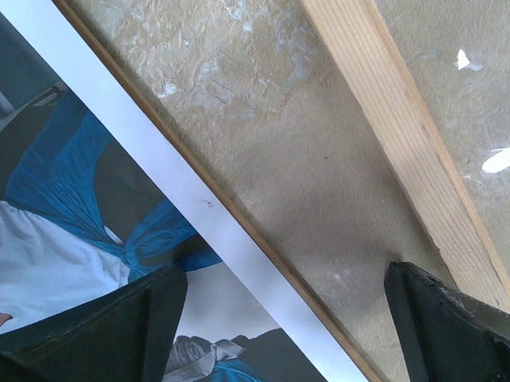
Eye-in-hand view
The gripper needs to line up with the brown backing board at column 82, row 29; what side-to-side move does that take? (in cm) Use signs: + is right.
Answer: -6.6
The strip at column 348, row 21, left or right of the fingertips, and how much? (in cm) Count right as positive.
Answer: 2.1
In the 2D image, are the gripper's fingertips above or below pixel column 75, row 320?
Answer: above
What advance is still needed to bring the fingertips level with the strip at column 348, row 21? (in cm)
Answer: 3.9
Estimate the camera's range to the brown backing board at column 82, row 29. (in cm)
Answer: 12.0
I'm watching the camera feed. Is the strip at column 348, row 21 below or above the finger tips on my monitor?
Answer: above
